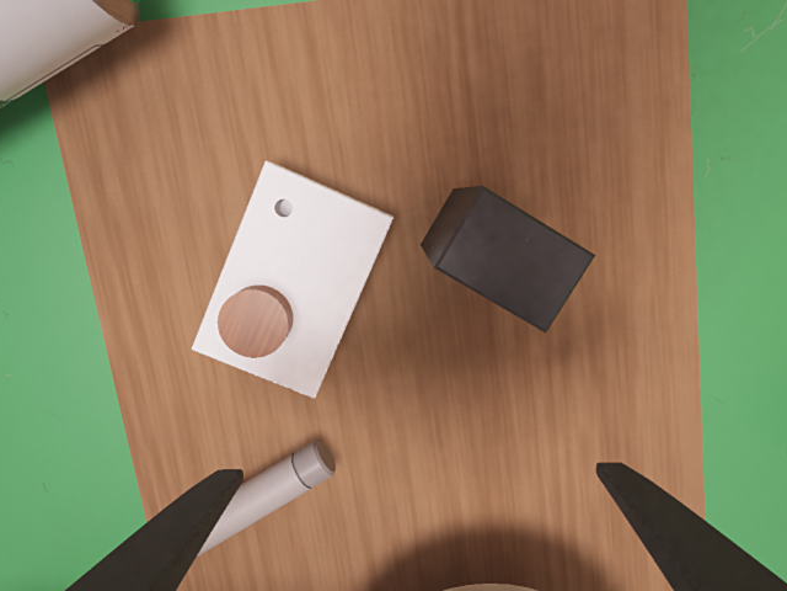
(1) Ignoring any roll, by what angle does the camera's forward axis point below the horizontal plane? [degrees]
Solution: 80°
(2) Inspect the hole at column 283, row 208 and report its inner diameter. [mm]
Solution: 6 mm
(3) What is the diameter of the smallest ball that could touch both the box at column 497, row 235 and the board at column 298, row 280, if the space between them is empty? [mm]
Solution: 13 mm
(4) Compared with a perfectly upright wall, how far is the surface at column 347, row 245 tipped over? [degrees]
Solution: 90°
